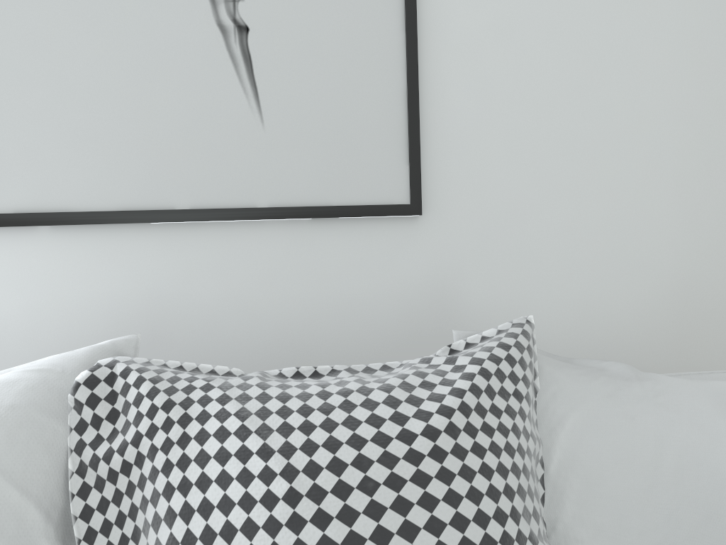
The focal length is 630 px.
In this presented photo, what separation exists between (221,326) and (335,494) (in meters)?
0.53

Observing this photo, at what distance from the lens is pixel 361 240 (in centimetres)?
108

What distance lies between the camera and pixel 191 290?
1015 mm

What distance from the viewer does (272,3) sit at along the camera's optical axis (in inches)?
39.8

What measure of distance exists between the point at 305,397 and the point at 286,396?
20 millimetres

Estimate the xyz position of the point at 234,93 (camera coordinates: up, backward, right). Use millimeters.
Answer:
(286, -1005, -206)

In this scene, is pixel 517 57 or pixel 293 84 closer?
pixel 293 84

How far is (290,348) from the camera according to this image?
3.48ft

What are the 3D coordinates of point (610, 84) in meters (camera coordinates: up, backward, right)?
(0.35, -1.19, 0.47)

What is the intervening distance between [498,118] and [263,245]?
0.48m

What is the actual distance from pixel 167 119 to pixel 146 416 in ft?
1.74

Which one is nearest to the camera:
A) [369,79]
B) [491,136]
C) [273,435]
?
[273,435]

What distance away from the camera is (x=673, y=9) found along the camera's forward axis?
3.97 feet

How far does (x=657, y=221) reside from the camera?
1.23 m

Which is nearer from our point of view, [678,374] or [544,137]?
[678,374]

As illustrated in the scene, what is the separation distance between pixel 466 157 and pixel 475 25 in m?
0.23

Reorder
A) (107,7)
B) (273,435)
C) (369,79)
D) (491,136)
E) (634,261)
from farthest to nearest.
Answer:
(634,261)
(491,136)
(369,79)
(107,7)
(273,435)

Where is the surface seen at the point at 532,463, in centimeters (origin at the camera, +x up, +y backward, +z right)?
(-20, -66, 18)

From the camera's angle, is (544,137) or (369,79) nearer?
(369,79)

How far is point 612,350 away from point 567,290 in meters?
0.16

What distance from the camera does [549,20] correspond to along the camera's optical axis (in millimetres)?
1147

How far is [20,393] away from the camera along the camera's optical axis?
63cm

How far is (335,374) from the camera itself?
2.43 ft
